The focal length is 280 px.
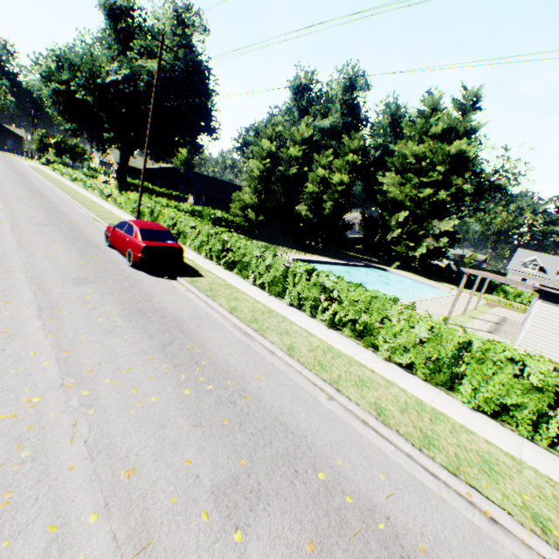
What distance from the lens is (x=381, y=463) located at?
475 centimetres

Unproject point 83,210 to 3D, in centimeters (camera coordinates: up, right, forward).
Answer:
(513, -1448, 2064)

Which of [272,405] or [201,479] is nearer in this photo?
[201,479]

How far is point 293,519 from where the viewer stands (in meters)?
3.49

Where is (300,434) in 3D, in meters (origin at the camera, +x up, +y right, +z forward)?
(-2.71, 0.36, 4.89)

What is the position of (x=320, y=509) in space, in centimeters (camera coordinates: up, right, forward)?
(-304, 54, 370)

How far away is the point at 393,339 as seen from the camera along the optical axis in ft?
27.4

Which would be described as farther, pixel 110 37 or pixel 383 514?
pixel 110 37

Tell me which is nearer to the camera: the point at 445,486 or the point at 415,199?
the point at 445,486

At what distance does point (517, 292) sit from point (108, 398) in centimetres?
4897

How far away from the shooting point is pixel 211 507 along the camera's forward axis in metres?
3.37

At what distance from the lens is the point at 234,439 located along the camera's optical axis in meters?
4.41

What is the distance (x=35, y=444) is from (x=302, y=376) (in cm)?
486

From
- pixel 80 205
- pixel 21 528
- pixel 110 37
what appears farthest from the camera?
pixel 110 37

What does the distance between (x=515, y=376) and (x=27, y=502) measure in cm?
970

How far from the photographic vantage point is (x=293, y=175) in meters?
31.3

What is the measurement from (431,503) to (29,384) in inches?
255

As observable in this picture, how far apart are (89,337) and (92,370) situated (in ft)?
4.00

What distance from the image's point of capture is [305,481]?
4.03 meters

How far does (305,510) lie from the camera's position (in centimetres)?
363

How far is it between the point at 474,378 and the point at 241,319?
6.64 meters

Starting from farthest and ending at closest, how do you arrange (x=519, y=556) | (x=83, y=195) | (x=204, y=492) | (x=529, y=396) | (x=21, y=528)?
1. (x=83, y=195)
2. (x=529, y=396)
3. (x=519, y=556)
4. (x=204, y=492)
5. (x=21, y=528)

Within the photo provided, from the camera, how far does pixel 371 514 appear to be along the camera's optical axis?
12.5 ft
